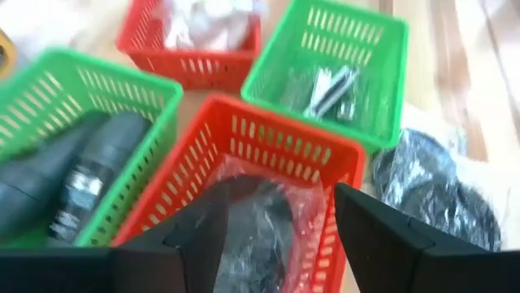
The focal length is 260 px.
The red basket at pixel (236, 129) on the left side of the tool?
Yep.
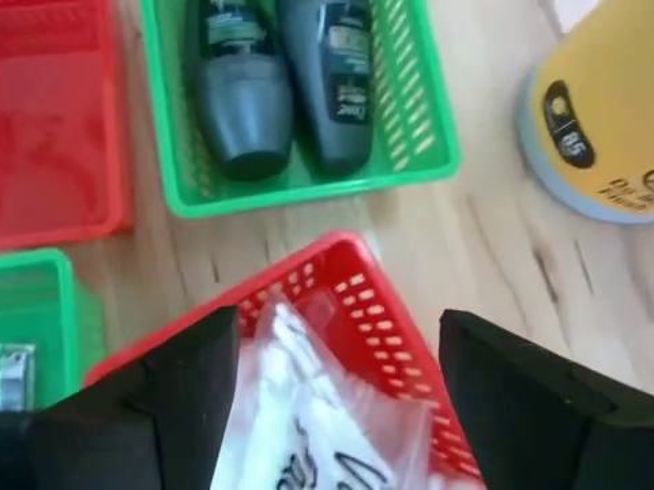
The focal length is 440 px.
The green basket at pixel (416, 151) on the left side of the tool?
Nope.
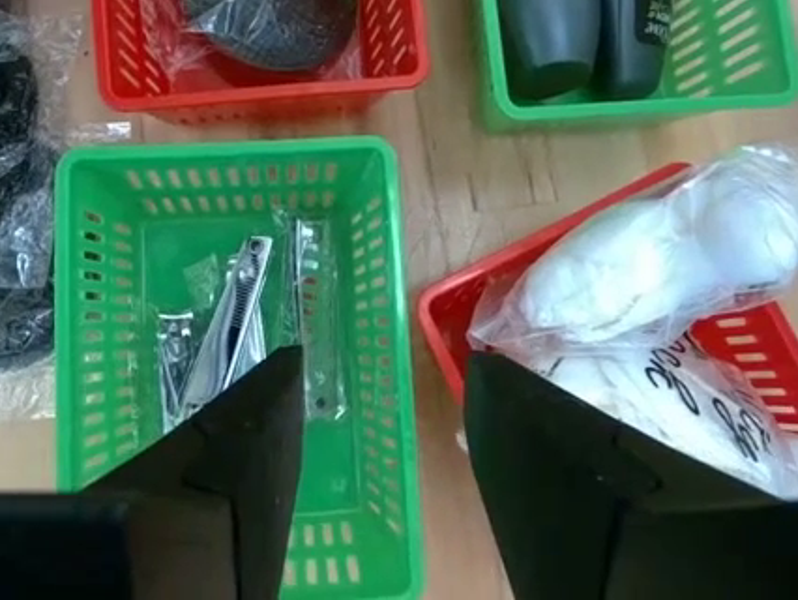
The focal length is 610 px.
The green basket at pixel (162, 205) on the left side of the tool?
Yep.
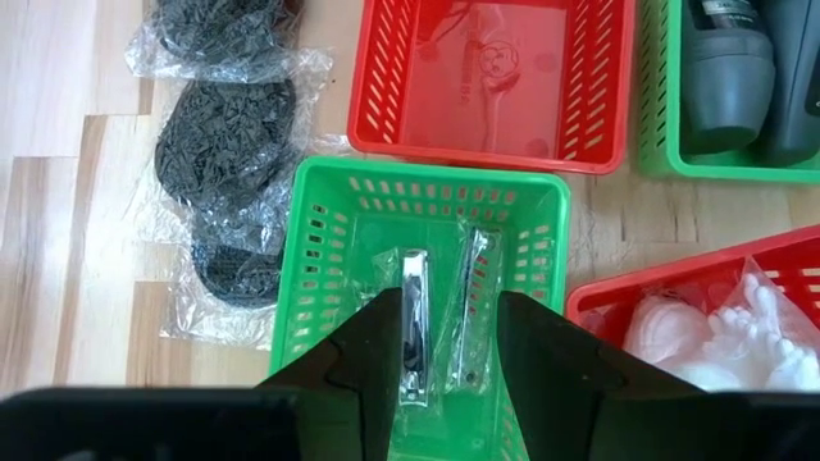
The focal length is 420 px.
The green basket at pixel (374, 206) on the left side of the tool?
Yep.
